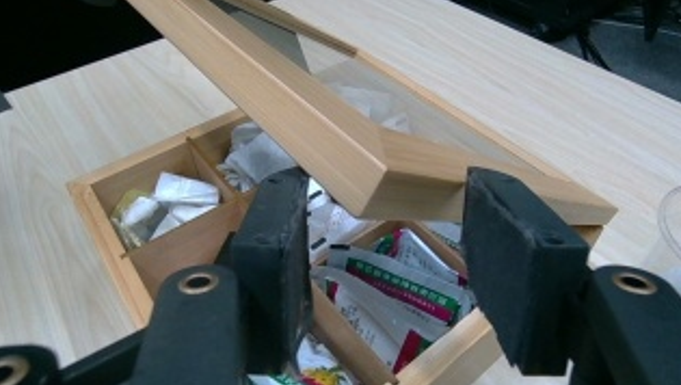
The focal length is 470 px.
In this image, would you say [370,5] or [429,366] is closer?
[429,366]

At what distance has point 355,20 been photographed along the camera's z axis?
590 mm

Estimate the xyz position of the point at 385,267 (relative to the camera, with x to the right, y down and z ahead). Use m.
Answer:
(0.023, 0.038, 0.241)

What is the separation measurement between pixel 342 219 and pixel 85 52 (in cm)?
112.0

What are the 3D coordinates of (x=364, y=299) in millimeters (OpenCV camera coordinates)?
(12, 54, 239)

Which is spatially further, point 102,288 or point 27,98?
point 27,98

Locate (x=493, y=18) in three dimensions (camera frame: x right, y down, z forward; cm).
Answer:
(60.3, -68.5, 180.6)

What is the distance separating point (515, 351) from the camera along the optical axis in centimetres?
7.7

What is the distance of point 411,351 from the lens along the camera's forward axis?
0.23m

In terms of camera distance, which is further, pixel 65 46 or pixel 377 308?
pixel 65 46

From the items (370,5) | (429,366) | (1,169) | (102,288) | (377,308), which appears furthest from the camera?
(370,5)

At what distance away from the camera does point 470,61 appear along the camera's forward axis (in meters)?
0.52

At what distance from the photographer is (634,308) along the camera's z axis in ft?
0.20

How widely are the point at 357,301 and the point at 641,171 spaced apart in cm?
30.0

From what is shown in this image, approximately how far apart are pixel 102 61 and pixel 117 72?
33 millimetres

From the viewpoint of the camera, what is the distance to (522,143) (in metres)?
0.42

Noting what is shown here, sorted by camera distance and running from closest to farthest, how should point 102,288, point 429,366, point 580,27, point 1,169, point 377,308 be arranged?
1. point 429,366
2. point 377,308
3. point 102,288
4. point 1,169
5. point 580,27

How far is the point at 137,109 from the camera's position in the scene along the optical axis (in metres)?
0.47

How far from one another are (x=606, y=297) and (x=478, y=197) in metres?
0.03

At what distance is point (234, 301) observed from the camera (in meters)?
0.07

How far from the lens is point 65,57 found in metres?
1.11

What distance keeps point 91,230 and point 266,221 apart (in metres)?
0.23

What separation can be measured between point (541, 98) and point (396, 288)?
0.32 m
